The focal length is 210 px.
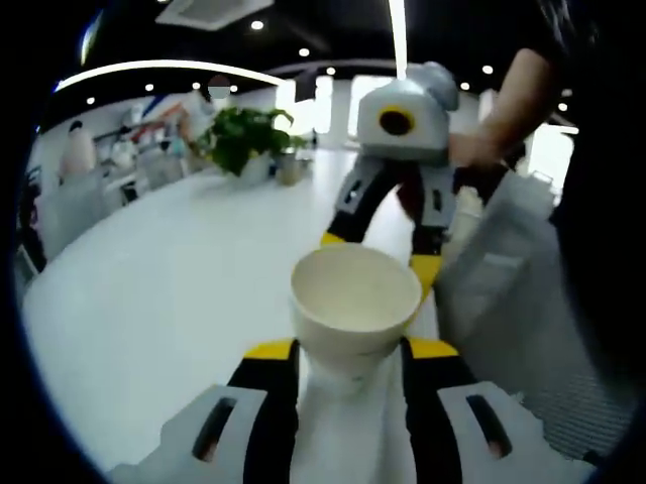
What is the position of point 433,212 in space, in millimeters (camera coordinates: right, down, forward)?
(67, -27, 152)

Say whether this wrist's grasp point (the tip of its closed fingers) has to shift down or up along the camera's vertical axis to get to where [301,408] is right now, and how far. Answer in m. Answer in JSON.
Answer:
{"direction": "down", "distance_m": 0.083}

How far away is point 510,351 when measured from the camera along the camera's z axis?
133 millimetres

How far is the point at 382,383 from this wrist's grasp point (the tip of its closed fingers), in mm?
91

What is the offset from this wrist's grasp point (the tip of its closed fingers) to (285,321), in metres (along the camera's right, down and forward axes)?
(-0.064, 0.031, 0.100)

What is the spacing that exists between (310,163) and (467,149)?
0.655 m

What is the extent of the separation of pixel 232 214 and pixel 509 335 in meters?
0.563

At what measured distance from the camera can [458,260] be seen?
0.896 feet

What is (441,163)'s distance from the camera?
16.1 cm

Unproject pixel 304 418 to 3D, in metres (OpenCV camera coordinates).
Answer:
(-0.033, 0.139, 0.132)

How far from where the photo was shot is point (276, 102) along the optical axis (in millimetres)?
4422

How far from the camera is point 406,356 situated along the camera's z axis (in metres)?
0.094

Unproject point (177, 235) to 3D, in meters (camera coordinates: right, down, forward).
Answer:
(-0.375, -0.029, 0.371)

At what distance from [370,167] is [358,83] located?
5.591 meters

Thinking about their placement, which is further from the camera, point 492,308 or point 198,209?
point 198,209

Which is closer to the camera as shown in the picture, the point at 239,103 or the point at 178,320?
the point at 178,320

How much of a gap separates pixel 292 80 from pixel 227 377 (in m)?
6.163

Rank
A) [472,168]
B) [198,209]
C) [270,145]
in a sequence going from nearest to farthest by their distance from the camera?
1. [472,168]
2. [198,209]
3. [270,145]

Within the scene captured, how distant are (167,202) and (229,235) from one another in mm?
491

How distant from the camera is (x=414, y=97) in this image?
0.117m

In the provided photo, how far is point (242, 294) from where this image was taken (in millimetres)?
250

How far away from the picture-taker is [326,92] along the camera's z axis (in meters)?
4.323

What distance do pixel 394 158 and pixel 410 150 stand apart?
0.022m

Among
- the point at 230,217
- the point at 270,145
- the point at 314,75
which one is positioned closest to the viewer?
the point at 230,217

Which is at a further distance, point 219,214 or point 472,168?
point 219,214

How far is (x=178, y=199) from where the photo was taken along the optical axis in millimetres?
600

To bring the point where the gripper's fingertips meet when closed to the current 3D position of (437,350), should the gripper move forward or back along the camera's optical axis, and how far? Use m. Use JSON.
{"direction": "back", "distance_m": 0.033}
